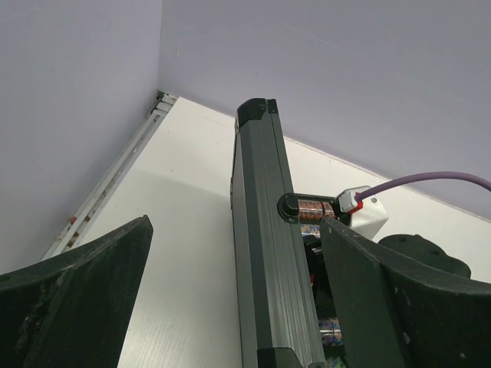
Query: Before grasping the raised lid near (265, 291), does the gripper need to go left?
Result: no
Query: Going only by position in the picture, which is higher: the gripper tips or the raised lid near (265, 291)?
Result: The gripper tips are higher in the picture.
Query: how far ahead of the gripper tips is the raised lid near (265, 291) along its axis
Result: For the fingertips to be even with the raised lid near (265, 291), the arm must advance 8 mm.
